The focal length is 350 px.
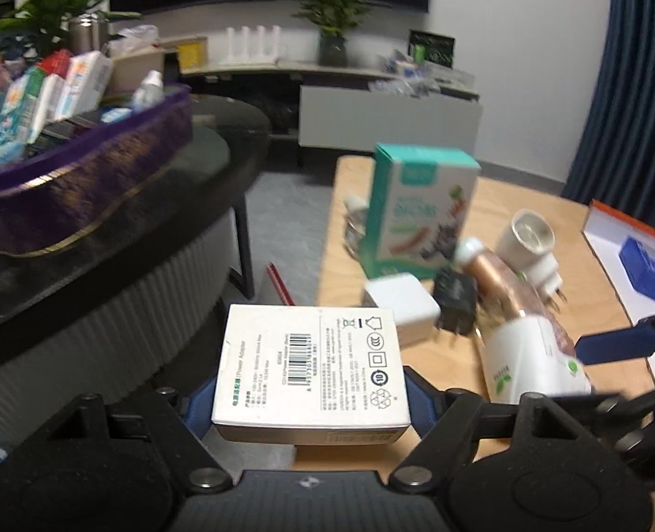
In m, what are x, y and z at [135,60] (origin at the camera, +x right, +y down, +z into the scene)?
(-0.234, -0.265, 0.332)

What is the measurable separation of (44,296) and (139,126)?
0.451 feet

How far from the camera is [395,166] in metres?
0.20

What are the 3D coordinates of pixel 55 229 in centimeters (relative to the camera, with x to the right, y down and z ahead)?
(-16.6, -2.7, 16.6)

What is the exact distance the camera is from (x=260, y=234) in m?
1.01

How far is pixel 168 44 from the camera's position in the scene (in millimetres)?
1088

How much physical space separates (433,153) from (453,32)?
1.46 m

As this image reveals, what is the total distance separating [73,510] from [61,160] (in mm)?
191

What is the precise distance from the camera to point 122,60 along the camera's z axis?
0.32m

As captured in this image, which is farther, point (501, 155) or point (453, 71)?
point (501, 155)

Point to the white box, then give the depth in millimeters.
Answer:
(311, 372), 127 millimeters

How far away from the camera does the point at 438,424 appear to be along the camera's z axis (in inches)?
3.12

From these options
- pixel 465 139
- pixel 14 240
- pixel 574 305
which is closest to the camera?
pixel 14 240

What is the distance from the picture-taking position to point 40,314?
15.5 centimetres

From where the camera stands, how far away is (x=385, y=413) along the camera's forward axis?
11.7cm

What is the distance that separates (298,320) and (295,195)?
1119mm

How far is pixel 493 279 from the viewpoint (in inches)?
9.65
